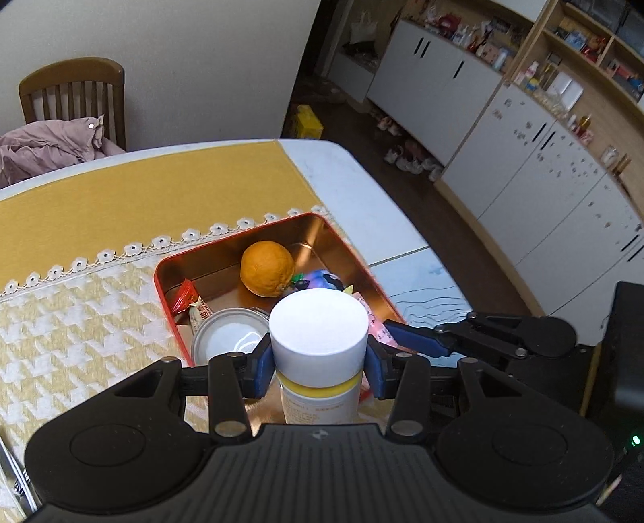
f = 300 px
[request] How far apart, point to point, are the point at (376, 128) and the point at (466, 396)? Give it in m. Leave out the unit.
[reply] 2.539
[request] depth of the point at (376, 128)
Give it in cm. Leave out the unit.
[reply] 227.2
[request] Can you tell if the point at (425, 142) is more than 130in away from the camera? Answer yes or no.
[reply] no
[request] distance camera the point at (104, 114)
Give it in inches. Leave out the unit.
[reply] 25.3
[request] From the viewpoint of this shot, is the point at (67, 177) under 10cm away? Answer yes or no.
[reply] no
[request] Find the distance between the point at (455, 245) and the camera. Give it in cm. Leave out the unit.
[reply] 169.5
